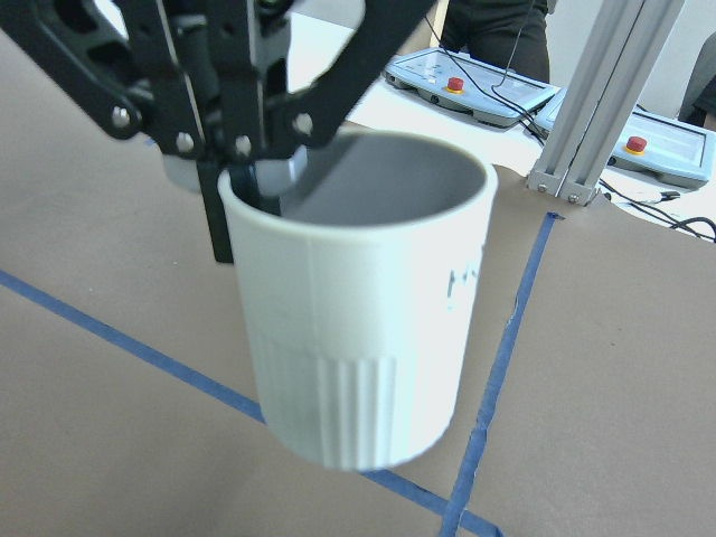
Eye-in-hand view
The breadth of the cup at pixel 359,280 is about 7.3 cm.
